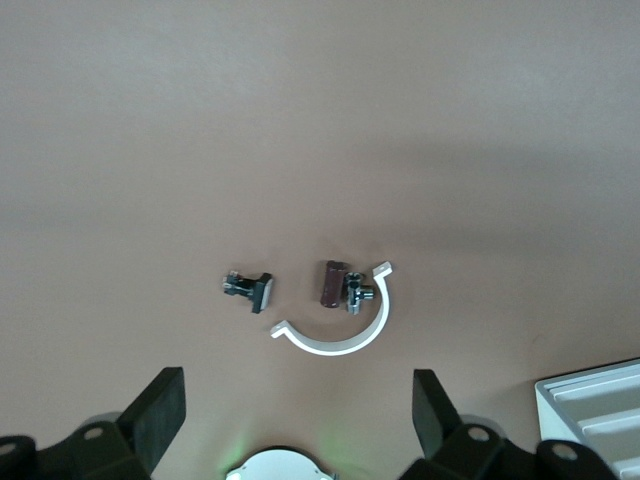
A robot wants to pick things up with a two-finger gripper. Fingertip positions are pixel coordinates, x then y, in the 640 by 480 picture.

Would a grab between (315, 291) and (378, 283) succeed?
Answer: No

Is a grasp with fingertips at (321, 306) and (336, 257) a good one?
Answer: Yes

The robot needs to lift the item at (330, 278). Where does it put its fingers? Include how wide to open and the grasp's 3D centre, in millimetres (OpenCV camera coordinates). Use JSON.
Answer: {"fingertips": [[333, 310], [348, 258]], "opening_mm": 84, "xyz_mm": [25, 58, 554]}

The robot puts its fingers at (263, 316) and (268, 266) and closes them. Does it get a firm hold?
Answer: Yes

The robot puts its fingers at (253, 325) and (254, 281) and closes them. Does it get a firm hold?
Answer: No

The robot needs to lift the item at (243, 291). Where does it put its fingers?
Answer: [[217, 288], [278, 292]]

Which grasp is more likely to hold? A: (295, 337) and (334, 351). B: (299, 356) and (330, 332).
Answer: B

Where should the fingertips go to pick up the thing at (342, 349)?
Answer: [[358, 322], [369, 346]]

